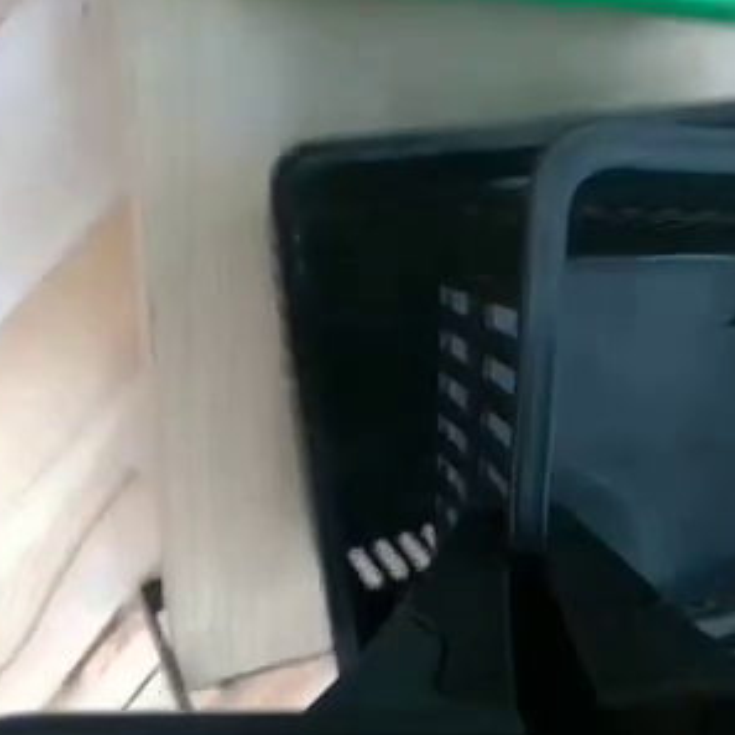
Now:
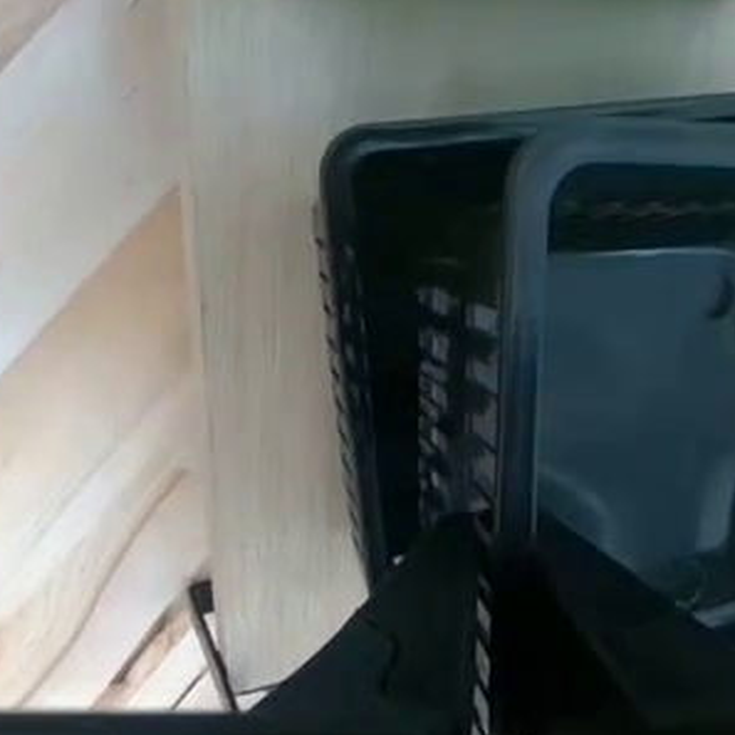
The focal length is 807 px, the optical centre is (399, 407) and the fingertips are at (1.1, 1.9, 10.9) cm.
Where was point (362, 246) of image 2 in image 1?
[314, 255]
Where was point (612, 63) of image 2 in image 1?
[551, 80]
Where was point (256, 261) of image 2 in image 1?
[202, 268]
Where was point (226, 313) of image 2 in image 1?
[174, 319]
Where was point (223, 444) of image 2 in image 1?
[174, 445]
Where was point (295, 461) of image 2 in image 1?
[244, 464]
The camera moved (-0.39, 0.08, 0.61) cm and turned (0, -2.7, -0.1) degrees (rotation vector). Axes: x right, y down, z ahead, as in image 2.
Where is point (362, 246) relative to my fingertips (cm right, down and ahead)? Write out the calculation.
Match in image 1: (314, 255)
Lens distortion: small
Without the rotation = (314, 255) rotated by (0, 2.7, 0.1) degrees = (353, 255)
Parallax in x = 353 - 362 = -9 px, too small to triangulate
Estimated depth: about 13.2 cm
Right of the camera = (x - centre x) * depth / focal length = (362 - 399) * 13.2 / 807 = -0.6 cm
Down from the camera = (y - centre y) * depth / focal length = (246 - 407) * 13.2 / 807 = -2.6 cm
From the fingertips = (right, down, depth) - fingertips = (-0.6, -2.6, 13.2) - (1.1, 1.9, 10.9) = (-1.7, -4.5, 2.3) cm
Between the fingers? no
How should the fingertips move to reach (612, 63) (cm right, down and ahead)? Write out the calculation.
Match in image 1: (551, 80)
Lens distortion: small
Without the rotation = (551, 80) rotated by (0, 2.7, 0.1) degrees = (591, 77)
Parallax in x = 591 - 612 = -21 px
Pixels from centre = 591 - 399 = 192 px
Depth = (focal length * move right - pixels from centre * move ahead) / parallax = (807 * (-0.39) - 192 * 0.61) / (-21) = (-314.73 - 117.12) / (-21) = -431.85 / (-21) = 20.6 cm
Right of the camera = (x - centre x) * depth / focal length = (612 - 399) * 20.6 / 807 = 5.4 cm
Down from the camera = (y - centre y) * depth / focal length = (63 - 407) * 20.6 / 807 = -8.8 cm
From the fingertips = (right, down, depth) - fingertips = (5.4, -8.8, 20.6) - (1.1, 1.9, 10.9) = (4.3, -10.7, 9.7) cm
Between the fingers? no
